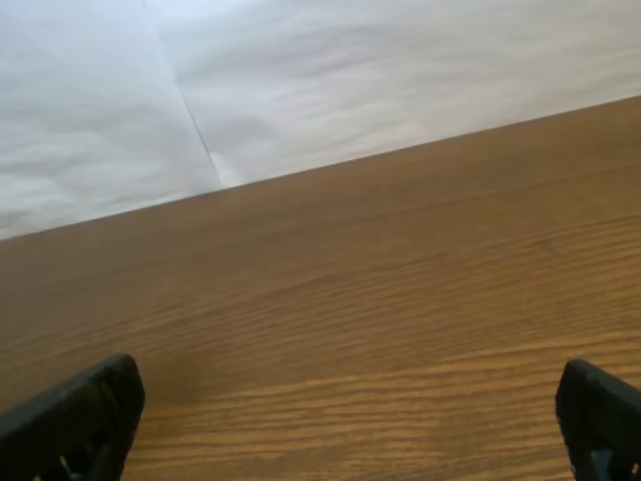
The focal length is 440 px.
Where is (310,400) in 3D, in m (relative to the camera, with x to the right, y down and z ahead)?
(-0.007, 0.114, 0.311)

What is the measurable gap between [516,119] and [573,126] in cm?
7.7

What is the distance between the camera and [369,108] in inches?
23.49

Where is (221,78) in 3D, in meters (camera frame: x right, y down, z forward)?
(-0.130, -0.213, 0.585)

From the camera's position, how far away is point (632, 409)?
0.235 ft

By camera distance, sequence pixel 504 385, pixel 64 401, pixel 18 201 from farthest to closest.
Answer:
pixel 18 201 → pixel 504 385 → pixel 64 401

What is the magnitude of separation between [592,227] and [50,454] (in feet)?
1.381

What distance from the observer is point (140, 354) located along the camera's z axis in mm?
406

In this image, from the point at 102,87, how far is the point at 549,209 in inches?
22.59

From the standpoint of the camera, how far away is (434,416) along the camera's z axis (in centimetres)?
27.2

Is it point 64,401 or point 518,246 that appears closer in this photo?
point 64,401

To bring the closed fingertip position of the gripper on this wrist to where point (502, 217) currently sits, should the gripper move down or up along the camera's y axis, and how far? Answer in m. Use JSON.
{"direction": "up", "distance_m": 0.055}

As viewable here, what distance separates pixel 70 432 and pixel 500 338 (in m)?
0.290

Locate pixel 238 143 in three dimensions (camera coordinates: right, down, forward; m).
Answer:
(-0.116, -0.138, 0.634)

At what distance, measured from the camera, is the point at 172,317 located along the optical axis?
0.441 meters

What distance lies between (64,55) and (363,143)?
405 mm

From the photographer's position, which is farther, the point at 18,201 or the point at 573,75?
the point at 18,201

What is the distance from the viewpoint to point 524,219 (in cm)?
41.3

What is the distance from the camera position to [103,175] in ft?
2.215

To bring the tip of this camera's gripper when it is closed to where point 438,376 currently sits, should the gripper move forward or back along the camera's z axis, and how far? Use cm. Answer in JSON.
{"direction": "forward", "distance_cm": 19.7}

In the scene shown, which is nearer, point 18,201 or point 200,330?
point 200,330

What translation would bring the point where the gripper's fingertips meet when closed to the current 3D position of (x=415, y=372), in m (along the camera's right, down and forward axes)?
(0.061, 0.061, 0.205)

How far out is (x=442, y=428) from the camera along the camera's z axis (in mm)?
264

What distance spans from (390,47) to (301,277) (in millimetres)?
323

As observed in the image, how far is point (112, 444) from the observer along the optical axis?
0.091m

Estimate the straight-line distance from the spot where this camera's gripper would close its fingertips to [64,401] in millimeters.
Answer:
55

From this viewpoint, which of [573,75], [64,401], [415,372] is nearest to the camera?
[64,401]
